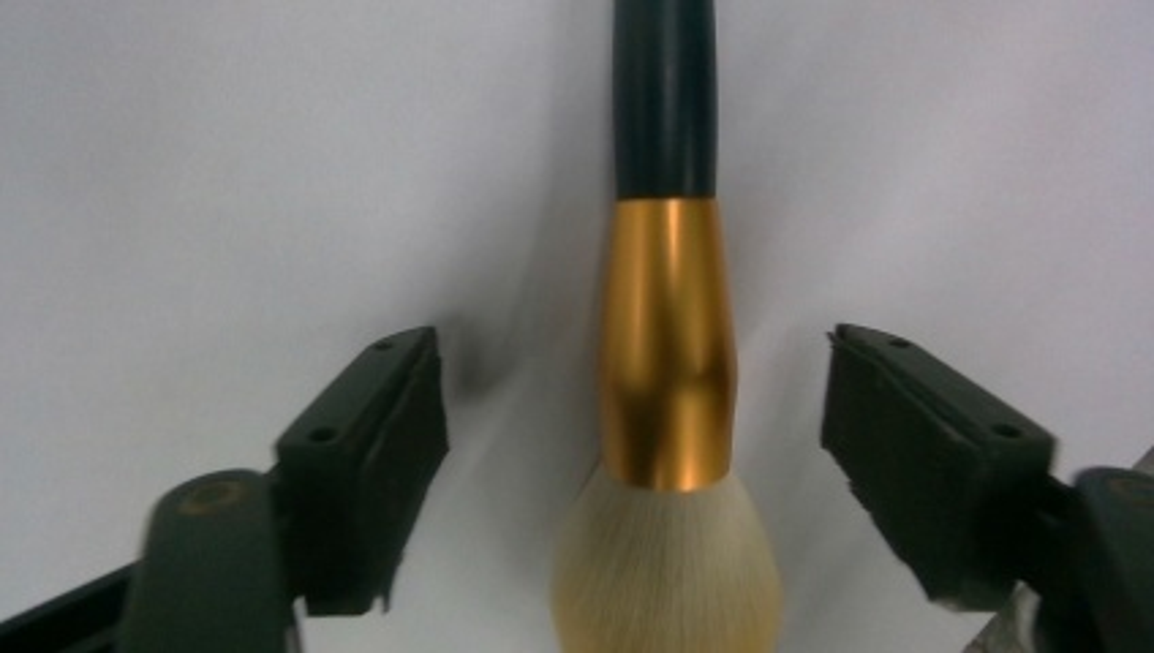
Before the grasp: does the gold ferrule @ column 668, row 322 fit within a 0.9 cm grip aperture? No.
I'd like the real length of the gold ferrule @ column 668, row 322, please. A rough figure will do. Around 5 cm.
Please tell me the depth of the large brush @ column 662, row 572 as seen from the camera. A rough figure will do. Around 9 cm.
